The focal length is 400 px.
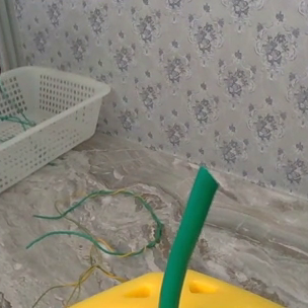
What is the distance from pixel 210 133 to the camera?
0.706 m

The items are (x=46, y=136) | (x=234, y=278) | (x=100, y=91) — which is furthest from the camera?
(x=100, y=91)

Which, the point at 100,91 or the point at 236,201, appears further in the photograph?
the point at 100,91

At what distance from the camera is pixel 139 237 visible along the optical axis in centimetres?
57.2

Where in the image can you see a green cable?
(183, 242)

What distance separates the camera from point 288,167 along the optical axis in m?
0.645

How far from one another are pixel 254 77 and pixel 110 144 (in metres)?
0.325

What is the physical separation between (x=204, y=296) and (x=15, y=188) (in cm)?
65.0

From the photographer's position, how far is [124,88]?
778 mm

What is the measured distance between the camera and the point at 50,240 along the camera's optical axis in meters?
0.572

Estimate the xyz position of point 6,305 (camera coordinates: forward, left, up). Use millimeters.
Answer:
(482, 176, -181)

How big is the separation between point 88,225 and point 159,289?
1.738 feet

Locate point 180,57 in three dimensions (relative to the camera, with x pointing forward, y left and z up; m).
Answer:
(0.669, -0.046, 0.165)

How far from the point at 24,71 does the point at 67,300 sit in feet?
1.855

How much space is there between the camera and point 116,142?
804mm

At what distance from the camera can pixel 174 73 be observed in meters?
0.691

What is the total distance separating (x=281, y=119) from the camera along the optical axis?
0.611 meters

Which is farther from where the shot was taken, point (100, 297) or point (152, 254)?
point (152, 254)
